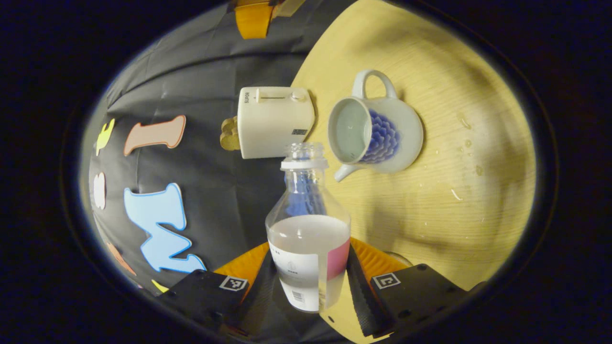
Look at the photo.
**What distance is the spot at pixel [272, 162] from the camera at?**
about 46.1 cm

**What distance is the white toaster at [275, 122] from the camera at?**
about 27.4 cm

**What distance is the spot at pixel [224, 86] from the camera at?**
about 41.6 cm

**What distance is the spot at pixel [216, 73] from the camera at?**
about 40.1 cm

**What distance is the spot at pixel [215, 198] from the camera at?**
about 39.1 cm

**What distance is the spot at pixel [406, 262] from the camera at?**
about 14.2 cm

